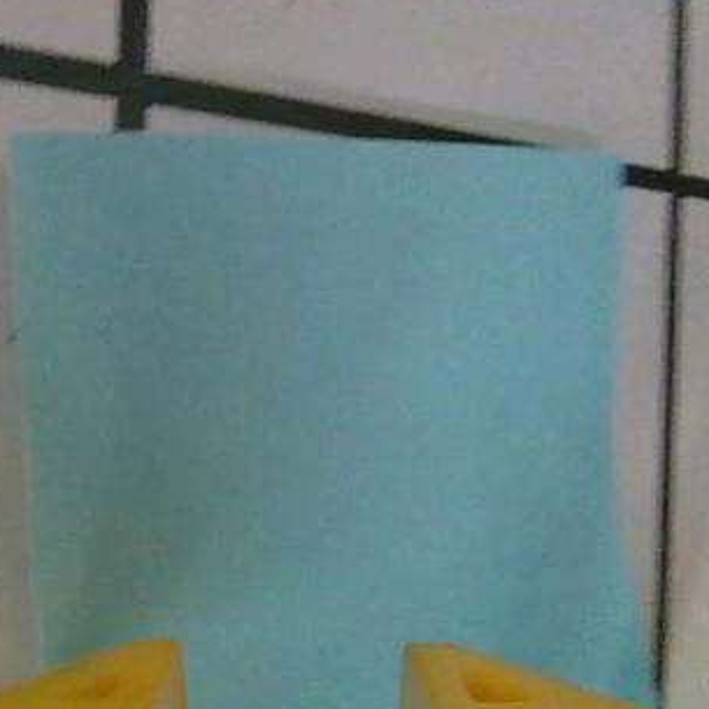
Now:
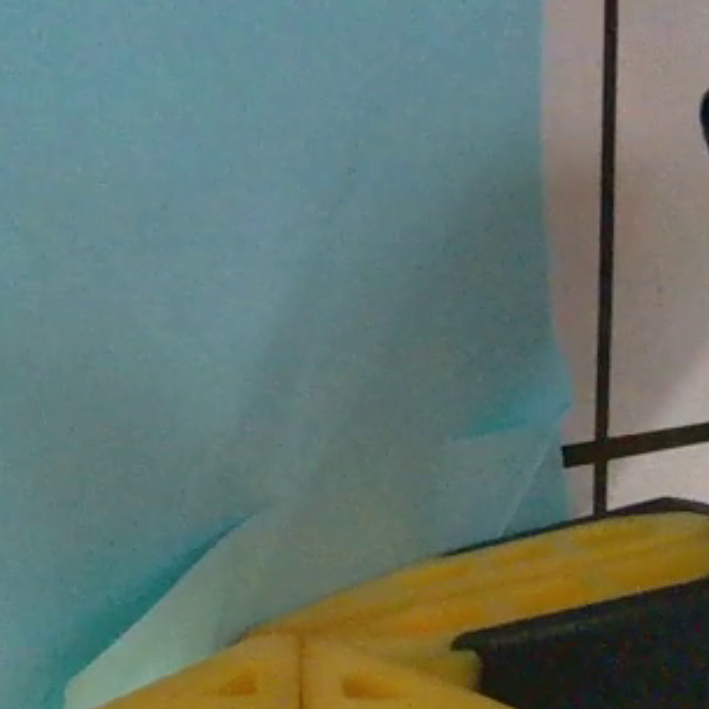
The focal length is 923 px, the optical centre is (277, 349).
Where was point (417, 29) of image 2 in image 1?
[483, 390]
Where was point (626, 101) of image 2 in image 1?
[686, 415]
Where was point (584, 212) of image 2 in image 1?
[643, 533]
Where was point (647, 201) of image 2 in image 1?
[705, 509]
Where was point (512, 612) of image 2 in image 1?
out of view
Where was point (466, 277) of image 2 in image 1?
[525, 621]
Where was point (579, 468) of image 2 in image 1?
out of view
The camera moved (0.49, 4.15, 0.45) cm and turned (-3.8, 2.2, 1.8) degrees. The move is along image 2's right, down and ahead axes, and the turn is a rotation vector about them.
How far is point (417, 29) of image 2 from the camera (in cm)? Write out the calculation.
Same point in image 1: (483, 390)
Lens distortion: small
Corrected for the turn = (483, 390) rotated by (3.8, -2.2, -1.8) degrees = (446, 323)
Shift in y = 323 - 29 = 294 px
Pixels from centre = 323 - 349 = -26 px
Depth = (focal length * move down - pixels from centre * move ahead) / shift = (923 * 4.15 - (-26) * 0.45) / 294 = (3830.45 - (-11.7)) / 294 = 3842.15 / 294 = 13.1 cm
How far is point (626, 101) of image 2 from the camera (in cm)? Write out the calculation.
Same point in image 1: (686, 415)
Lens distortion: small
Corrected for the turn = (686, 415) rotated by (3.8, -2.2, -1.8) degrees = (644, 341)
Shift in y = 341 - 101 = 240 px
Pixels from centre = 341 - 349 = -8 px
Depth = (focal length * move down - pixels from centre * move ahead) / shift = (923 * 4.15 - (-8) * 0.45) / 240 = (3830.45 - (-3.6)) / 240 = 3834.05 / 240 = 16.0 cm
